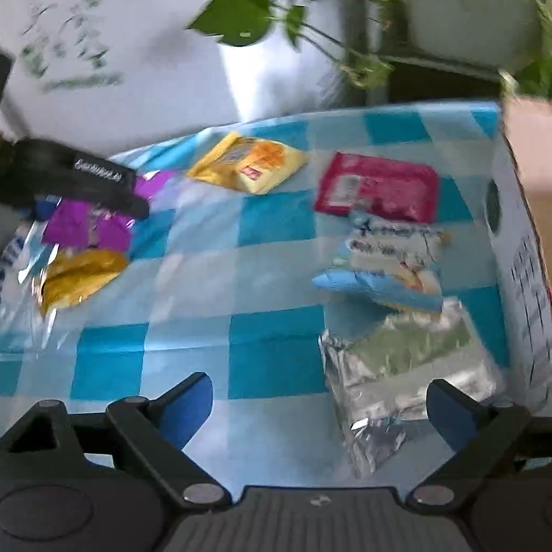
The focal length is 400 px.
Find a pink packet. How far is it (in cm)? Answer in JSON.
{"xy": [398, 190], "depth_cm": 27.7}
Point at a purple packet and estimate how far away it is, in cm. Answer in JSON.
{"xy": [77, 224], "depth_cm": 26.0}
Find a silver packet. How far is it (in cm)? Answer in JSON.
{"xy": [378, 377], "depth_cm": 17.9}
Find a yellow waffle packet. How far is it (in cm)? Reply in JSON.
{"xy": [246, 164], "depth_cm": 30.8}
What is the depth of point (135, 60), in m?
0.35
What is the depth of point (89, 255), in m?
0.27
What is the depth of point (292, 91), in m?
0.44
